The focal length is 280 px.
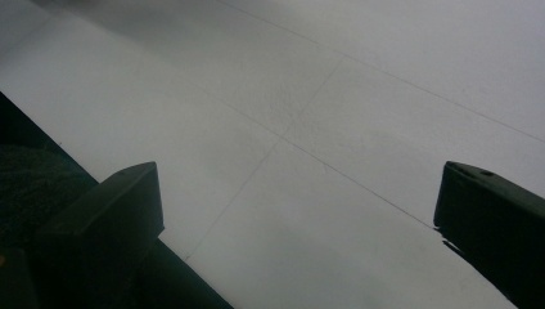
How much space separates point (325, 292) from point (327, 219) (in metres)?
0.044

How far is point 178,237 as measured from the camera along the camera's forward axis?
0.630 ft

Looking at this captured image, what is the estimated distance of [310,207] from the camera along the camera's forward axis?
0.188 meters

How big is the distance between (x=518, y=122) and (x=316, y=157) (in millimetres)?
142

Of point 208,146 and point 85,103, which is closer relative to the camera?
point 208,146

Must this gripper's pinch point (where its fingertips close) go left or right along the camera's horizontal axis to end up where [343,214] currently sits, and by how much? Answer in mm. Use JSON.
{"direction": "right", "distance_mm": 38}

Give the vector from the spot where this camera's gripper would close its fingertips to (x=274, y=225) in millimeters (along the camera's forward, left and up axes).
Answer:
(74, 7, -41)

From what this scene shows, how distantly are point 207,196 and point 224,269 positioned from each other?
5.1cm

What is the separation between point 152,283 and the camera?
181mm

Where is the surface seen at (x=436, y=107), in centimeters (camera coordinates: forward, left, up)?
(20.5, -12.2, 3.4)

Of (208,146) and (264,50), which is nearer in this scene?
(208,146)

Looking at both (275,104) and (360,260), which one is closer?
(360,260)

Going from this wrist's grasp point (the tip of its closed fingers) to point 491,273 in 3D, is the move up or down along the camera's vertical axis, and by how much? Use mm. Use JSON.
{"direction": "down", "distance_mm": 26}

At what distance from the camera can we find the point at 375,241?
0.570 feet

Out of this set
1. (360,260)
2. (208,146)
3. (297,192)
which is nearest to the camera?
(360,260)

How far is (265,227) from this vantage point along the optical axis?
0.613ft

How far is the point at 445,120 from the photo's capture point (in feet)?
0.658

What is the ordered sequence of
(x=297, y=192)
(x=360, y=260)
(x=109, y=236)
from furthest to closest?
1. (x=297, y=192)
2. (x=360, y=260)
3. (x=109, y=236)

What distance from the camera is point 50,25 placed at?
0.304m

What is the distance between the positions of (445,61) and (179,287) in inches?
10.14

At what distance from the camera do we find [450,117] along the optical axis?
0.201 meters

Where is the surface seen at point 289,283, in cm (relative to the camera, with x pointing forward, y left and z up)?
(17.1, -1.1, -7.9)

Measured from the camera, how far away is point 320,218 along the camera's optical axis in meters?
0.184

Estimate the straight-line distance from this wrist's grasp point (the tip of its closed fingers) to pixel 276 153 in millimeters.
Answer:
96

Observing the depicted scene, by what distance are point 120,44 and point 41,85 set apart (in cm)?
8.4

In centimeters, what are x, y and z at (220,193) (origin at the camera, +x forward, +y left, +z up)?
(20.1, 3.7, -2.8)

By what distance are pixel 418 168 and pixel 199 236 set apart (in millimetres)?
156
